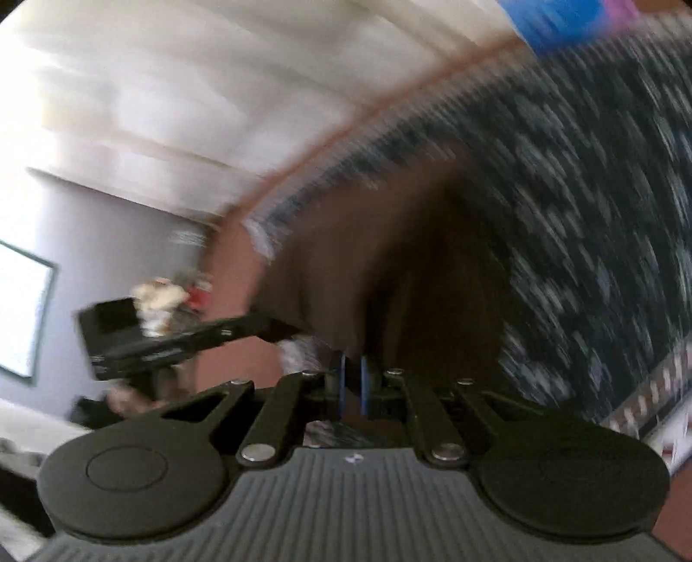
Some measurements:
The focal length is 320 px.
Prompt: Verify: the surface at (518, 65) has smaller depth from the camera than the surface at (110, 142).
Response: yes

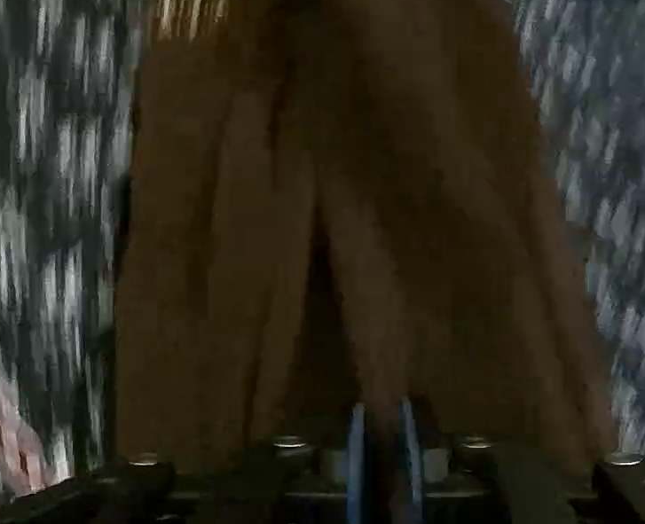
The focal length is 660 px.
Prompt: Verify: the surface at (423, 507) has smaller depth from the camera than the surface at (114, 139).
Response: yes

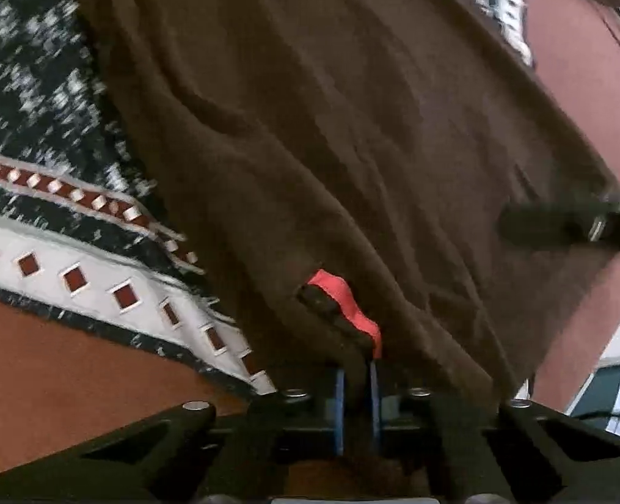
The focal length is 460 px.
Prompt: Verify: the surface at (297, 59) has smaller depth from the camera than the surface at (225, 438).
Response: no

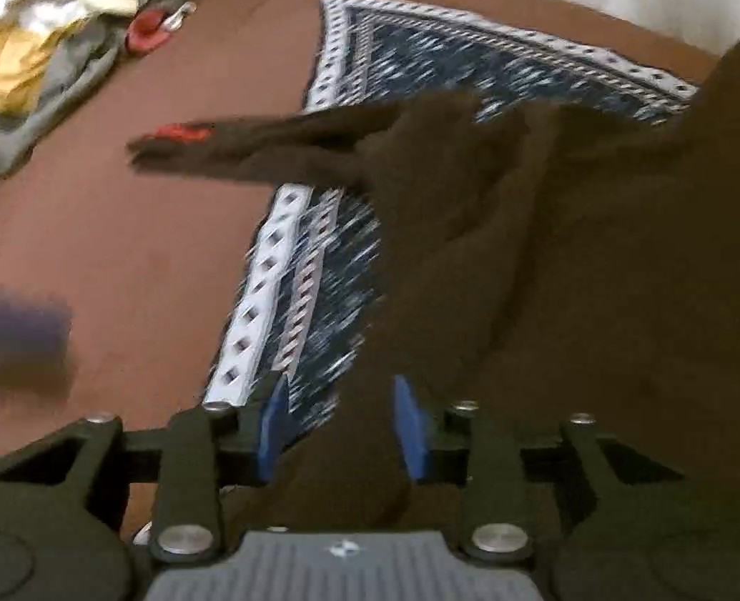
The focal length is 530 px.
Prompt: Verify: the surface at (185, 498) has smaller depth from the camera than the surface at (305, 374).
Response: yes

